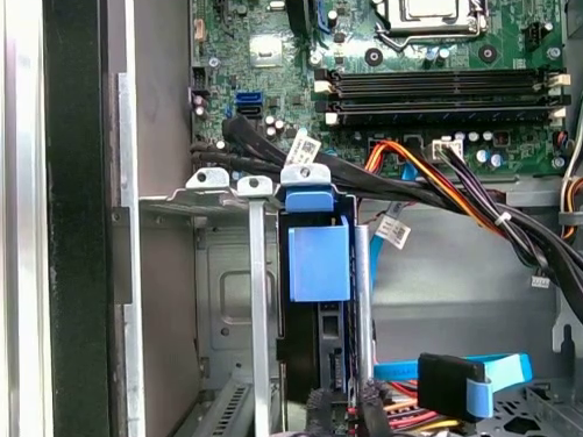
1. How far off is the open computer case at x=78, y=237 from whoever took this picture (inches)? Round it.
The depth is 6 inches.
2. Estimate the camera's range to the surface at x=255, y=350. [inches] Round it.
Maybe 6 inches.
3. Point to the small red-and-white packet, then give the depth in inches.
I can't spot any small red-and-white packet.
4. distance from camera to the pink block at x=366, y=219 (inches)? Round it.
I can't find the pink block in this picture.
